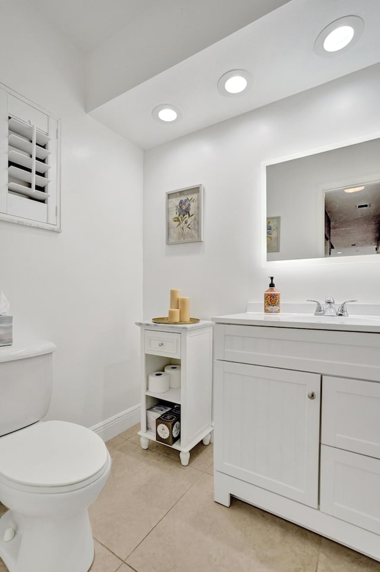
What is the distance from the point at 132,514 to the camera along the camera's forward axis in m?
1.24

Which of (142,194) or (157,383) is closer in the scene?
(157,383)

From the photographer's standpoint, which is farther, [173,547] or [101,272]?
[101,272]

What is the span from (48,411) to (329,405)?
4.75 ft

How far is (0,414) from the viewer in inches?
44.4

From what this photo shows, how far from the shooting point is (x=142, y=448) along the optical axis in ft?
5.75

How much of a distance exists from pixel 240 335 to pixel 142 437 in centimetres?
104

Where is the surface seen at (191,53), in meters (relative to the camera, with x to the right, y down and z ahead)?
(0.01, -1.14, 1.34)

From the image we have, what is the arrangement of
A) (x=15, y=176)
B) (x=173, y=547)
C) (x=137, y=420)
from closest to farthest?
(x=173, y=547) → (x=15, y=176) → (x=137, y=420)

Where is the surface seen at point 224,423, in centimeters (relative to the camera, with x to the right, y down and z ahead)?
(16, 64, 128)

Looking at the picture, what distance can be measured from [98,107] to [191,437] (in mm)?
2101

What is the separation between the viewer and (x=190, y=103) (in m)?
1.69

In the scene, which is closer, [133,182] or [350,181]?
[350,181]

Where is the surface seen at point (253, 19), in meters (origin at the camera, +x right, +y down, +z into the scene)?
(0.27, -1.15, 1.18)

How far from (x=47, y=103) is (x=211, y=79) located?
3.05ft

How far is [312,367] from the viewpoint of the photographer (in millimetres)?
1082

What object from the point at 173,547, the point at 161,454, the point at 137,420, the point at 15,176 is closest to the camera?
the point at 173,547

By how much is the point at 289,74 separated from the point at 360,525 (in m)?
2.05

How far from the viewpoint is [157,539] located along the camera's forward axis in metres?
1.11

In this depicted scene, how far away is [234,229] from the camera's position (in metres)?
1.80

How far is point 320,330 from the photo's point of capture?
3.48 feet

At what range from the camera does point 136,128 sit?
6.35 feet

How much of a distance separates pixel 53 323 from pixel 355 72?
213cm
